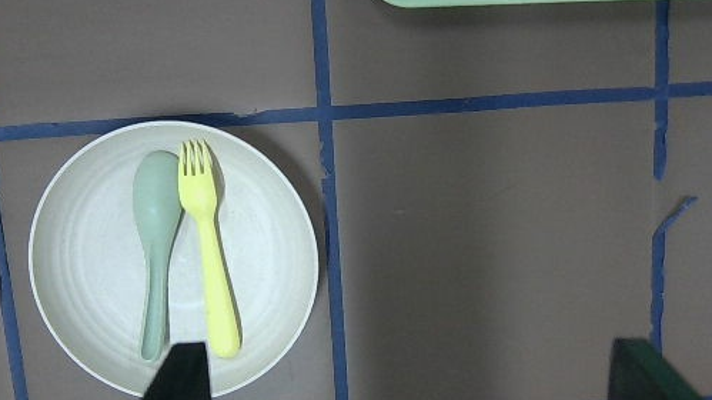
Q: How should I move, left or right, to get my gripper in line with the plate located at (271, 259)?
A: left
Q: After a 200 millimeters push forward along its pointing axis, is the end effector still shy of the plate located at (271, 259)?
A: yes
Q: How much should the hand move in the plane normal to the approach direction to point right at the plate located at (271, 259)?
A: left 82 millimeters, down 72 millimeters
